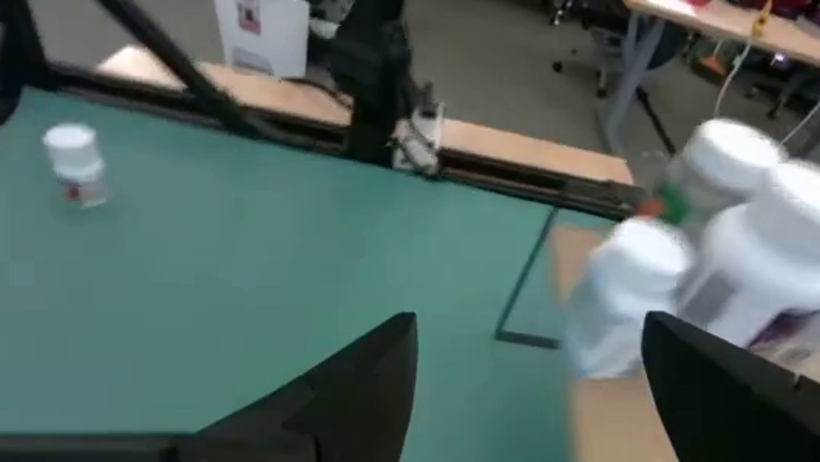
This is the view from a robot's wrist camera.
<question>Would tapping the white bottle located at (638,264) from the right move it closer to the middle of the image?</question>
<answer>Yes.</answer>
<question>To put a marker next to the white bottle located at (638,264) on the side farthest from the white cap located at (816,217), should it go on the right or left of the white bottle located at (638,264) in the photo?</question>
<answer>Left.</answer>
